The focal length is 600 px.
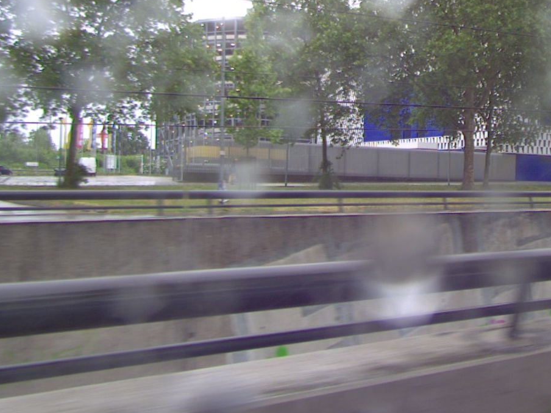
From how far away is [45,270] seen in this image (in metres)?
9.17

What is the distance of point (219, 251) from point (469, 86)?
32.3m

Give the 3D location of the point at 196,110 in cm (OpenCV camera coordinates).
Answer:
(-478, -579, 3862)

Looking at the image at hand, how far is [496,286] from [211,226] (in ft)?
20.4

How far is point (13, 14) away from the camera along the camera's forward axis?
3599 centimetres

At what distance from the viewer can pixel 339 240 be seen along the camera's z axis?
35.6 ft

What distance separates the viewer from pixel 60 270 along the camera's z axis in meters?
9.25

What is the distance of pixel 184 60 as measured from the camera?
3319 centimetres

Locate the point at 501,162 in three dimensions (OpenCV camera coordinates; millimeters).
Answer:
(24321, -4404, 61553)

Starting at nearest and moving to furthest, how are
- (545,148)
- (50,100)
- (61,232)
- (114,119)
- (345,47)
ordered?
(61,232) < (114,119) < (345,47) < (50,100) < (545,148)

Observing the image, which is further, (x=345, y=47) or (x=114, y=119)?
(x=345, y=47)

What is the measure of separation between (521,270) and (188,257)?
23.5 feet

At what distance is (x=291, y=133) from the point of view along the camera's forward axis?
43300mm

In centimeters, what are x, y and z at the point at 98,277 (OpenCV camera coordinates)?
(-251, 97, 941)

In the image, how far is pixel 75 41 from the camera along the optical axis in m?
34.5

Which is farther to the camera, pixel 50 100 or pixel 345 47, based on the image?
pixel 50 100

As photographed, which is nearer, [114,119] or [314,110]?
[114,119]

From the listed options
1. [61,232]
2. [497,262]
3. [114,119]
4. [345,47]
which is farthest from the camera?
[345,47]

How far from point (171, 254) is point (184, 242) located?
0.27m

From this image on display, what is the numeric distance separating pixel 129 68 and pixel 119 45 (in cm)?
319

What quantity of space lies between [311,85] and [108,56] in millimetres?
12418

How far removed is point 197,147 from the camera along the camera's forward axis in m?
49.8

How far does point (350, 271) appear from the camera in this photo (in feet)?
36.0
